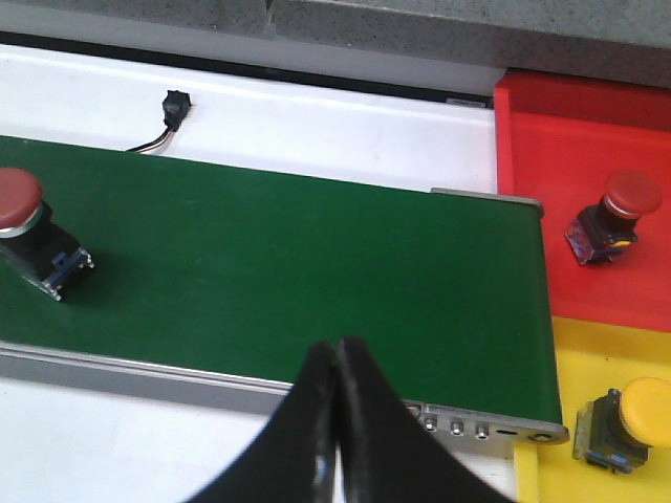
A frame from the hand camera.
Looking at the yellow tray at (600, 356) and the red button at (19, 186), the one lying closer to the gripper's fingertips is the red button.
Sliding the yellow button at (646, 395) over to the red tray at (569, 131) would move it in the image in this vertical direction: up.
In the photo, the red tray at (569, 131) appears, relative to the red button at (19, 186), more to the right.
toward the red tray at (569, 131), the camera-relative depth direction for the red button at (19, 186): farther
Looking at the yellow button at (646, 395), you'd find the gripper off to the left in this shot.
Pushing the red tray at (569, 131) to the yellow button at (646, 395) moves it, in depth from the camera, closer
